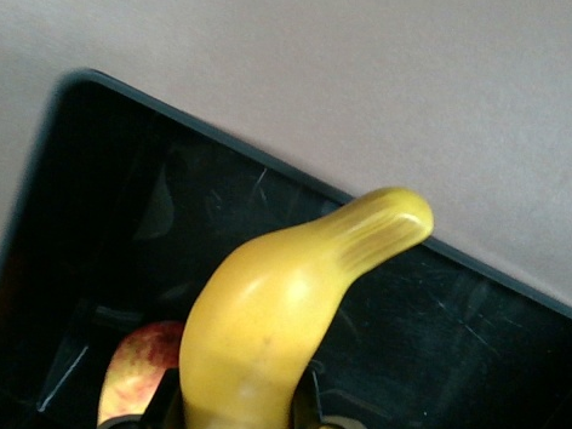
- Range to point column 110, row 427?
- Roughly 0.117 metres.
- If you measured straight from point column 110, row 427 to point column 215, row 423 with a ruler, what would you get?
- Roughly 0.032 metres.
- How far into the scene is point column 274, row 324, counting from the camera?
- Roughly 0.127 metres.
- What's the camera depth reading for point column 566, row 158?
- Roughly 0.264 metres.
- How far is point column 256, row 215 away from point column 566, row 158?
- Roughly 0.174 metres.
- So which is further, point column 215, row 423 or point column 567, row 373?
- Point column 567, row 373.
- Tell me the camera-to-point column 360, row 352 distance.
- Roughly 0.288 metres.
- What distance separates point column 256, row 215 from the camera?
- Roughly 0.271 metres.
